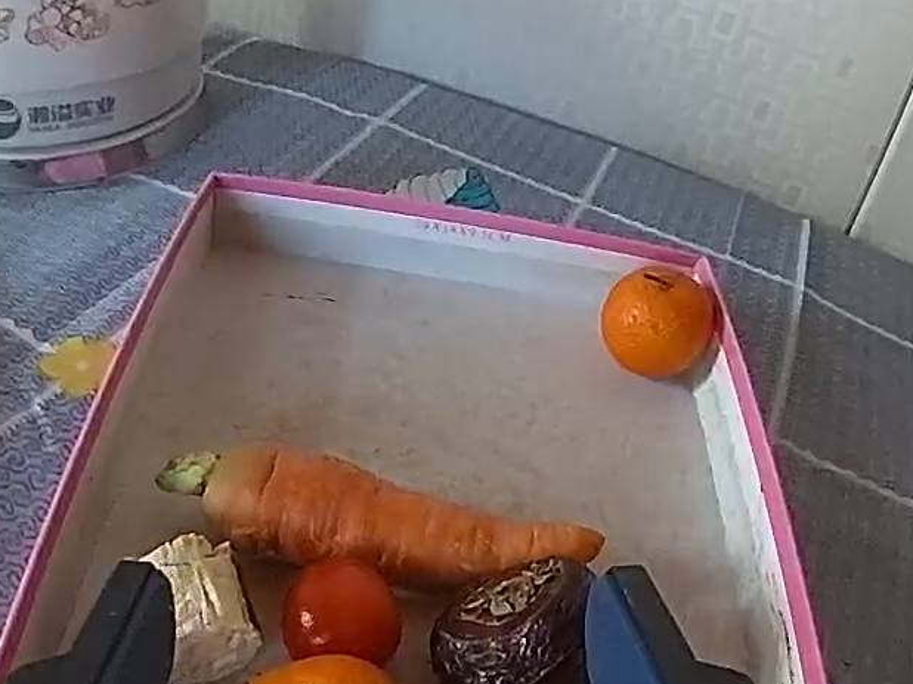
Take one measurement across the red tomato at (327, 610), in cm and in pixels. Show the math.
Real span ~ 2.7 cm
Edge pixels: (283, 607), (399, 615)
Apparent span = sqrt((399 - 283)**2 + (615 - 607)**2) = 116 px
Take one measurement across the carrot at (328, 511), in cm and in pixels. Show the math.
Real span ~ 10.9 cm
Edge pixels: (159, 479), (585, 561)
Apparent span = sqrt((585 - 159)**2 + (561 - 479)**2) = 434 px
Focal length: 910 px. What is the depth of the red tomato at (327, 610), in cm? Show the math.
Distance = focal length * real span / apparent span = 910 * 2.7 / 116 = 21.2 cm
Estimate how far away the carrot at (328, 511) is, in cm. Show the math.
Distance = focal length * real span / apparent span = 910 * 10.9 / 434 = 22.9 cm
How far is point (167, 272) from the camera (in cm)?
28.0
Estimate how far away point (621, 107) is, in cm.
44.3
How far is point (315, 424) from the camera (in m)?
0.273
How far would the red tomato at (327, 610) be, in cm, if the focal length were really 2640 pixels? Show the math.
Distance = focal length * real span / apparent span = 2640 * 2.7 / 116 = 61.4 cm
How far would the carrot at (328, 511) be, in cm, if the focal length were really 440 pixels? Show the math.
Distance = focal length * real span / apparent span = 440 * 10.9 / 434 = 11.1 cm
